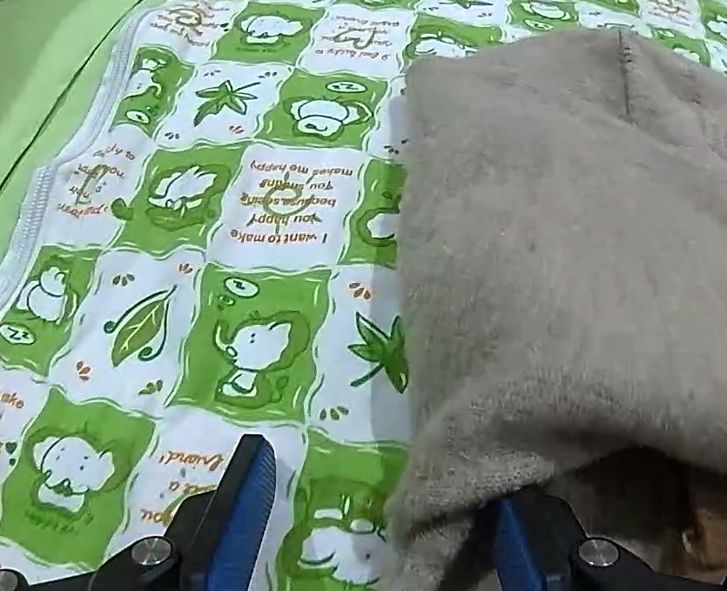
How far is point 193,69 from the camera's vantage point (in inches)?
8.28

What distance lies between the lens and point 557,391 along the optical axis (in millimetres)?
97

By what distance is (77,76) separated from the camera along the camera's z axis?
8.43 inches

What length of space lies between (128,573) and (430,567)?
6.2 centimetres

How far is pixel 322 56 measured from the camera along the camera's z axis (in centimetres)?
21.6

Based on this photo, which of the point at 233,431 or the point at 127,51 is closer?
the point at 233,431

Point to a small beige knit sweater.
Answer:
(691,284)

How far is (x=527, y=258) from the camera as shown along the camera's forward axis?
4.69 inches

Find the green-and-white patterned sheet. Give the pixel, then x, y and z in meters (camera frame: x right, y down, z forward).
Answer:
[230,214], at (-0.044, -0.027, 0.173)

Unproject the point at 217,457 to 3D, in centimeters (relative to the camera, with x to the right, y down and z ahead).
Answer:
(-3.8, 4.1, 13.0)

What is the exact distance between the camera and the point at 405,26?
0.230 m

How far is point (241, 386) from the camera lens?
14.1 cm

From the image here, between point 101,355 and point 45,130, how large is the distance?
0.122 metres

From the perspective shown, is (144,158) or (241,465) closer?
(241,465)

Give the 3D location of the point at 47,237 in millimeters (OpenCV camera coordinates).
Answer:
(-114, -22, 169)

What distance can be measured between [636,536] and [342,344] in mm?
94

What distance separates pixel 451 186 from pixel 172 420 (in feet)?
0.321

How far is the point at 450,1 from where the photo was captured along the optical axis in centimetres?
24.5

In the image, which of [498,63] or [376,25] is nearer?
[498,63]
